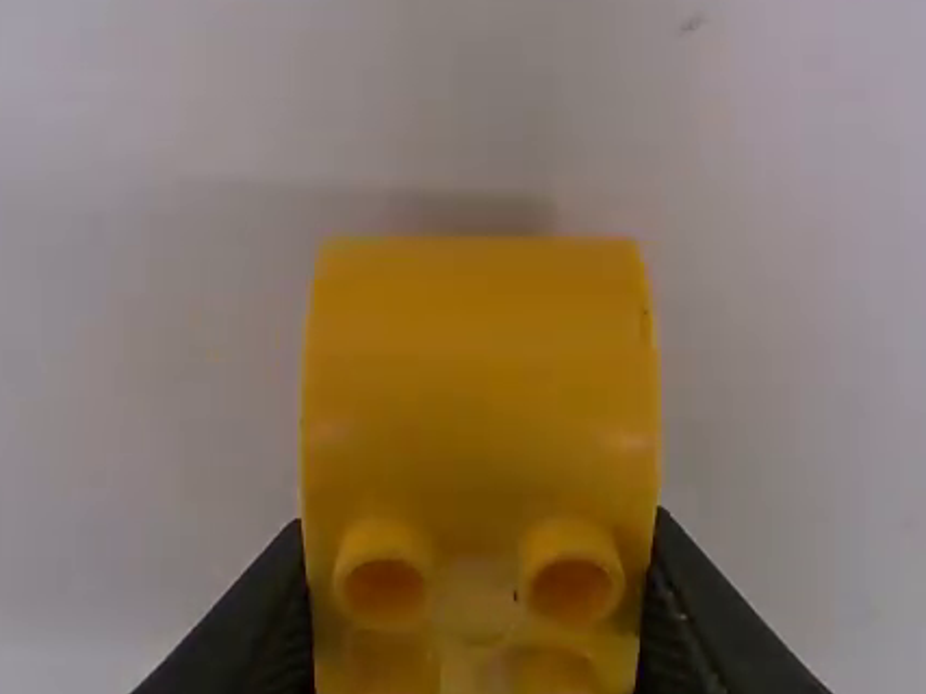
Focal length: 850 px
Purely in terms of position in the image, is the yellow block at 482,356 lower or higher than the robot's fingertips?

higher

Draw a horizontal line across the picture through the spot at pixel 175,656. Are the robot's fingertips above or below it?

above

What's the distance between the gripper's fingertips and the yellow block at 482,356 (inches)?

1.3

